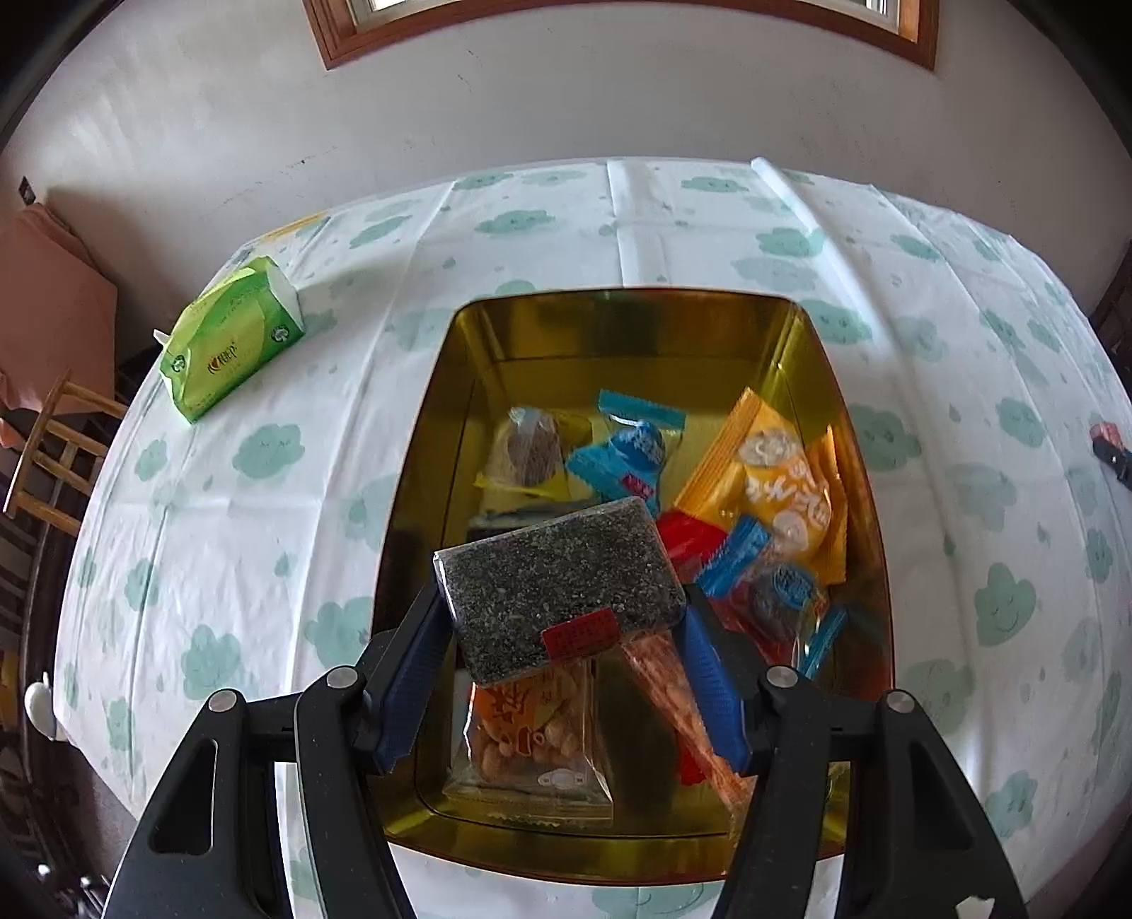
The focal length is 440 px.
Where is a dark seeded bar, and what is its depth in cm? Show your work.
Position in the image: (516, 585)
Opposite edges: (454, 621), (664, 551)
Size in the image = sqrt((664 - 454)**2 + (621 - 551)**2) = 221 px
True size ~ 5.5 cm
Depth = focal length * true size / size in the image = 440 * 5.5 / 221 = 11.0 cm
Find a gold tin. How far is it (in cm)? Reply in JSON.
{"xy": [685, 349], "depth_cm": 22.4}
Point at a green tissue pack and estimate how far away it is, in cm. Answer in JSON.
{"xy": [241, 320], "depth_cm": 25.2}
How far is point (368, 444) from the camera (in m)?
0.232
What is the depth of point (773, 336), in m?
0.201
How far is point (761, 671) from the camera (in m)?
0.074
